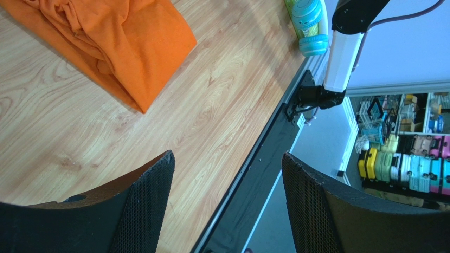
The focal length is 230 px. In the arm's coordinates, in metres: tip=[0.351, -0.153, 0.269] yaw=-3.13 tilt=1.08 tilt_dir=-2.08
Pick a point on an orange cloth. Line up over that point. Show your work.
Orange cloth: pixel (125, 39)
Spot straight below the gripper: (109, 140)
Gap right in the picture ~ 0.013 m
Gap up in the picture ~ 0.147 m
Picture right, in the arm's axes = (cos(yaw), sin(yaw)) = (cos(-3.13), sin(-3.13)) = (-1.000, -0.012)
Picture up, in the arm's axes = (-sin(yaw), cos(yaw)) = (0.012, -1.000)
Move = gap right * picture right + gap up * picture up = 0.013 * (-1.000, -0.012) + 0.147 * (0.012, -1.000) = (-0.011, -0.147) m
Target = tip + move = (0.351, -0.153) + (-0.011, -0.147) = (0.340, -0.300) m
Length of the move = sqrt((-0.011)**2 + (-0.147)**2) = 0.147 m
Lined up already (within 0.02 m)? 0.147 >= 0.02, so no
